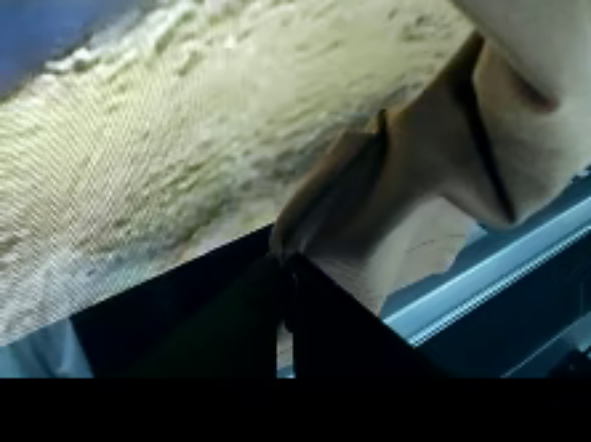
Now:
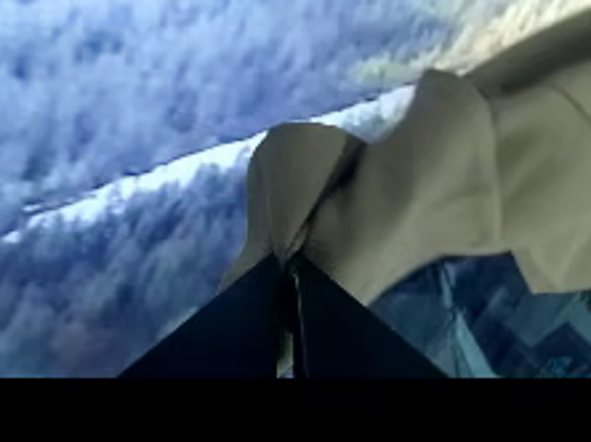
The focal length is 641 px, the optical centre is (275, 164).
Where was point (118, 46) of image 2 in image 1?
out of view
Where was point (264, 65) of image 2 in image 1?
out of view
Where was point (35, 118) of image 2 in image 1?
out of view
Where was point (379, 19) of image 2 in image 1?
out of view
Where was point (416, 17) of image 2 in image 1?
out of view
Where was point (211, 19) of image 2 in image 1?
out of view
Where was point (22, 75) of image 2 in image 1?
out of view
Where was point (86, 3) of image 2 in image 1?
out of view
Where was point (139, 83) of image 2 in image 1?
out of view
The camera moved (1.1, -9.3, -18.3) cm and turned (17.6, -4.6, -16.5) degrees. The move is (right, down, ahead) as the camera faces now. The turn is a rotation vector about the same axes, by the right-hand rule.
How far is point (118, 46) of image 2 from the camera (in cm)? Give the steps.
Same point in image 1: out of view, so can't triangulate
Depth by eye ≈ 18.1 cm
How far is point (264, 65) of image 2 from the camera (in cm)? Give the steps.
Same point in image 1: out of view, so can't triangulate
Depth by eye ≈ 20.2 cm
